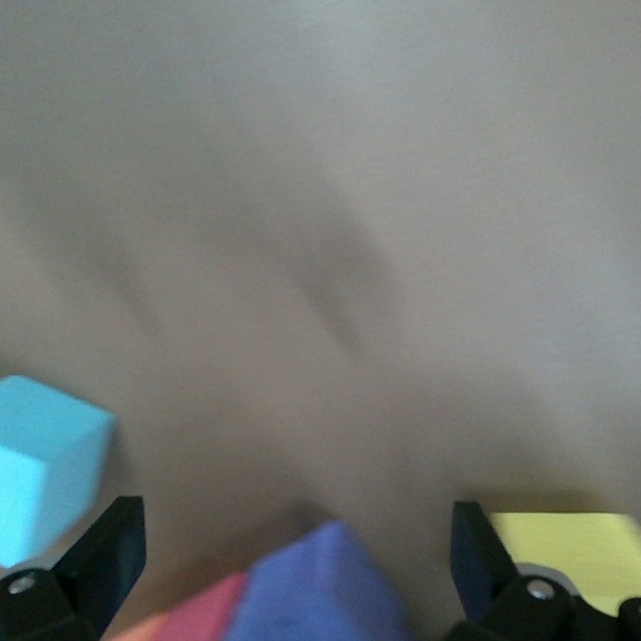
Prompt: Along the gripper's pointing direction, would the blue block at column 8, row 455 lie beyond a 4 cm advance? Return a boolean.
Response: True

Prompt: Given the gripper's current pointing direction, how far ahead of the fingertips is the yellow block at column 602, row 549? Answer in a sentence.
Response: Projected onto the approach axis, the distance from the fingertips to the yellow block at column 602, row 549 comes to 6.3 cm.

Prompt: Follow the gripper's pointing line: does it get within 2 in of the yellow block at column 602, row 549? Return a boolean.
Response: False

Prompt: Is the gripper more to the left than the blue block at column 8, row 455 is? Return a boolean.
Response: False

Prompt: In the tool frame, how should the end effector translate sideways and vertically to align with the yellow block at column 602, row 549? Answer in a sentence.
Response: Move the gripper 13.0 cm to the right and 4.1 cm down.

